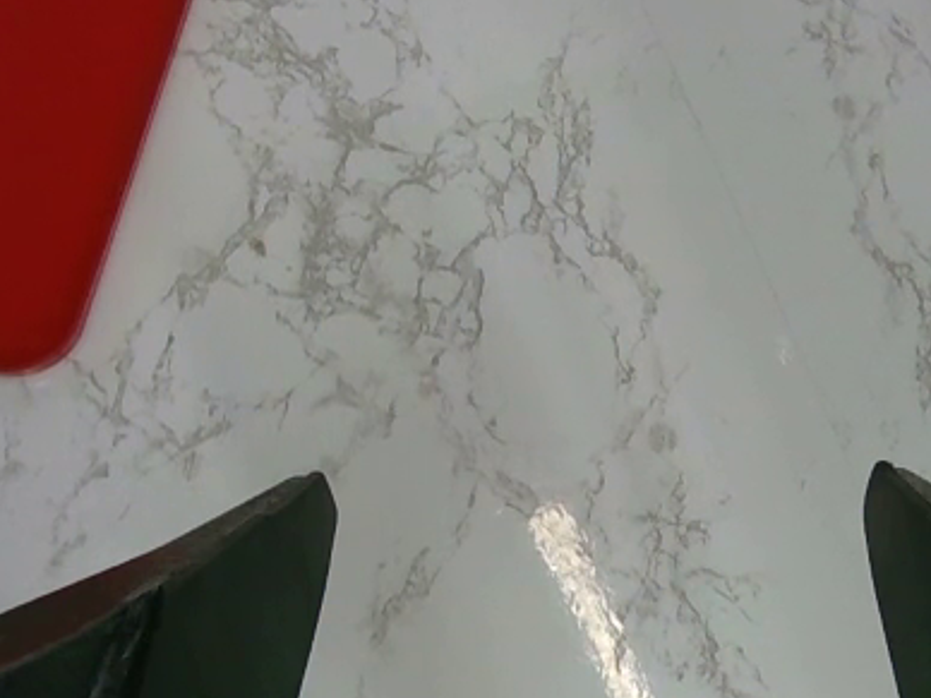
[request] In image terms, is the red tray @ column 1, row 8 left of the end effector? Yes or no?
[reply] Yes.
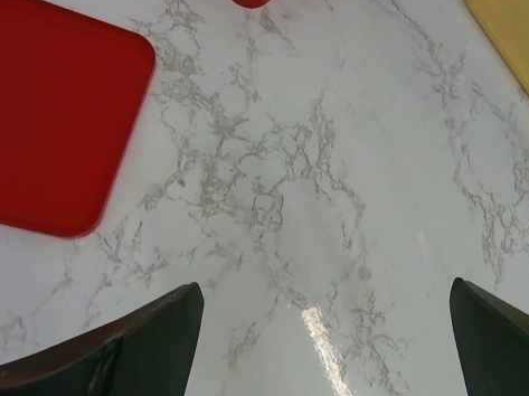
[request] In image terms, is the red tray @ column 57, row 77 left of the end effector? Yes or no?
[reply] Yes.
